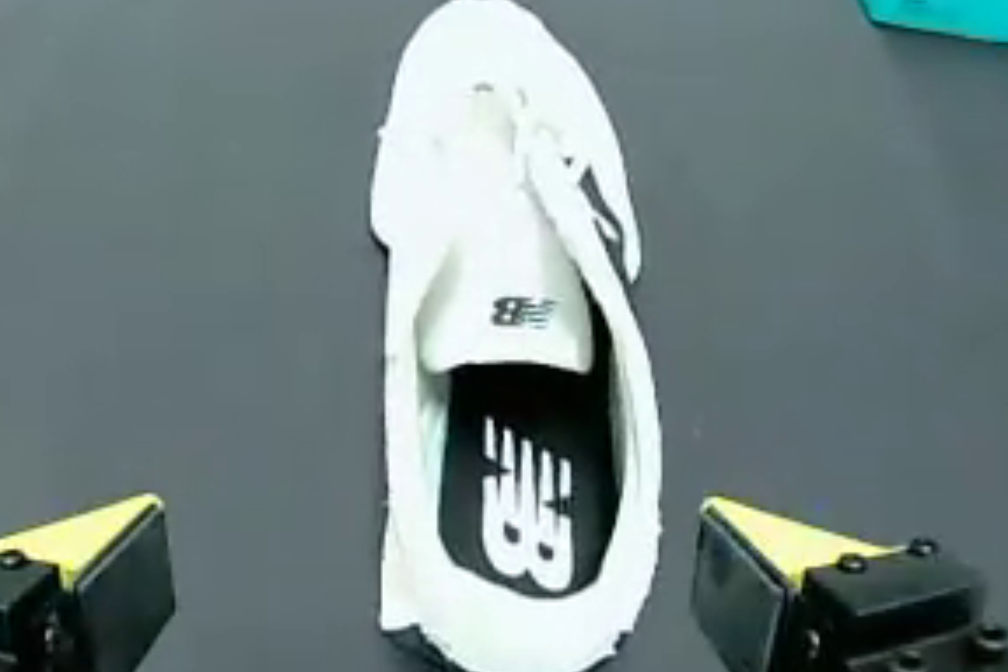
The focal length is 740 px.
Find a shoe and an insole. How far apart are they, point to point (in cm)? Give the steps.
Shoe: pixel (488, 320), depth ≈ 22.2 cm
Insole: pixel (526, 512), depth ≈ 23.2 cm
Difference in the image plane ≈ 6.7 cm
Depth difference = 23.2 - 22.2 = 1.0 cm
Distance = sqrt(difference in the image plane^2 + depth difference^2) = sqrt(6.7^2 + 1.0^2) = 6.8 cm
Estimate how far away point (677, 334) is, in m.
0.303
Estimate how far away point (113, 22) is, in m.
0.422
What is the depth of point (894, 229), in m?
0.324
